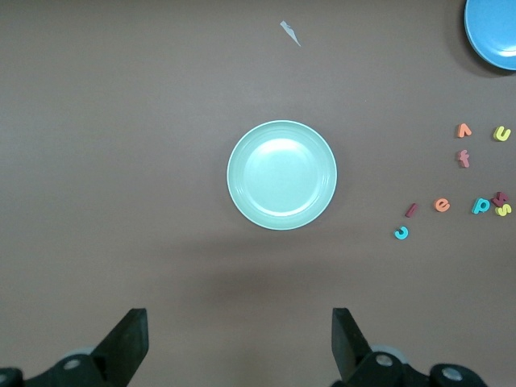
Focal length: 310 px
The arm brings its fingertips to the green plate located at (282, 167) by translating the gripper 0.050 meters to the right, 0.080 meters up and 0.424 meters forward.
